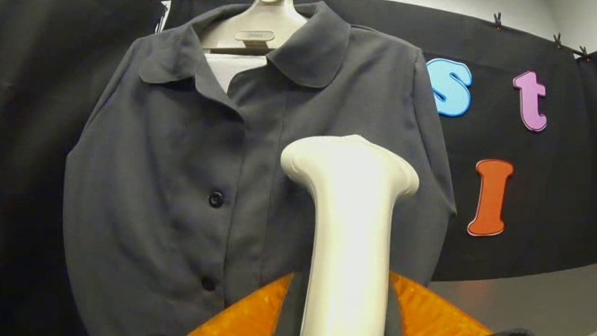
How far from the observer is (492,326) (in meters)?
0.298

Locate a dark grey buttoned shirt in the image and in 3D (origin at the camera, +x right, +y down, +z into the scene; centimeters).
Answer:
[187, 179], at (-11.0, 1.3, 27.4)

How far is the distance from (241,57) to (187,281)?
28.4cm

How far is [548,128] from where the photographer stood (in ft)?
3.062

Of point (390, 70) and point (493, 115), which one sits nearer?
point (390, 70)

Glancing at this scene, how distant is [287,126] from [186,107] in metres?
0.113

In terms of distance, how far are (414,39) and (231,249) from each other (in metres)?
1.182

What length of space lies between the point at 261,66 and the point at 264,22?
0.322 feet

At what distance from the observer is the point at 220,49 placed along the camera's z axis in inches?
13.10

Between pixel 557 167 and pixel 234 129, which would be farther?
pixel 557 167

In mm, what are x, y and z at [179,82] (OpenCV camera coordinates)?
(-136, -106, 297)

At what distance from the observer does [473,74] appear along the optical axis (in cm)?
99.8

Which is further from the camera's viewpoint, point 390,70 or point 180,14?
point 180,14

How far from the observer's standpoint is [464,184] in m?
0.959

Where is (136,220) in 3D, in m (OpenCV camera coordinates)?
(-0.168, 0.063, 0.267)

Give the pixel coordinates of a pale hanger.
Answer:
[256,22]

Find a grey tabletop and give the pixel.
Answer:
(566, 310)

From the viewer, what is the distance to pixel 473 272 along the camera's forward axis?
0.920 metres

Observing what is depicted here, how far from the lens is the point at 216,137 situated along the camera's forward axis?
0.281m

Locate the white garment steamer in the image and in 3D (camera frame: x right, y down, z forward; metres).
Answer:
(344, 250), at (0.019, 0.041, 0.123)

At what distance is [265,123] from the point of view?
283mm
